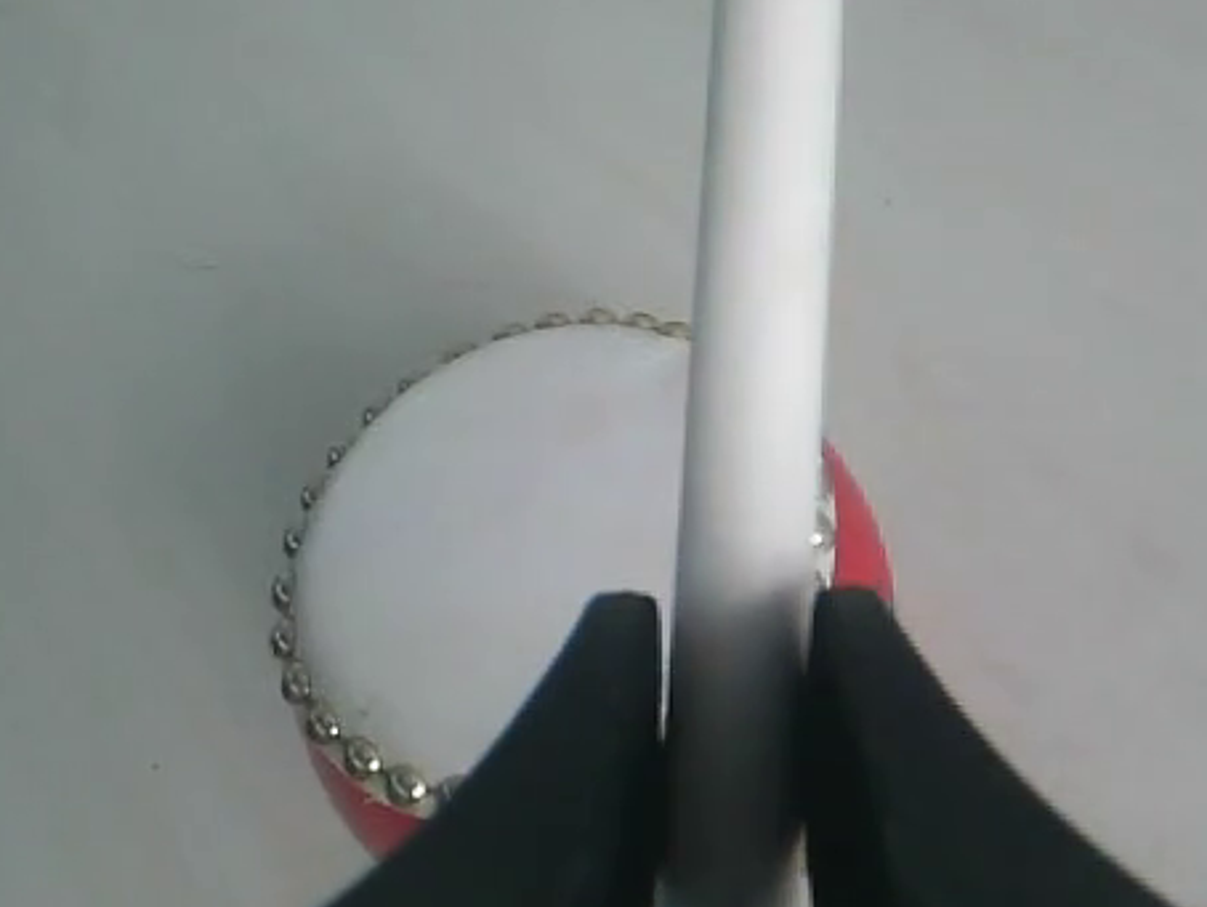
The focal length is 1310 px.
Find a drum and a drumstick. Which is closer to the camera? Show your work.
Drum: pixel (511, 490), depth ≈ 28.9 cm
Drumstick: pixel (761, 283), depth ≈ 11.0 cm
Comparison: 11.0 < 28.9
Closer to the camera: drumstick
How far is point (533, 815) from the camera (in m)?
0.079
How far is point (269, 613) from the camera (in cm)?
41.2
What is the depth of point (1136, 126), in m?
0.488
